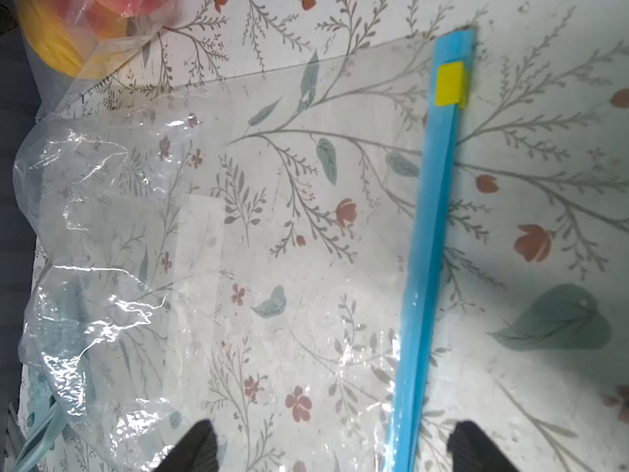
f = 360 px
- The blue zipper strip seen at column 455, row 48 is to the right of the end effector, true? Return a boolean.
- True
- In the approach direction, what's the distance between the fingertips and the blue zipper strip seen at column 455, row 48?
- 3.4 in
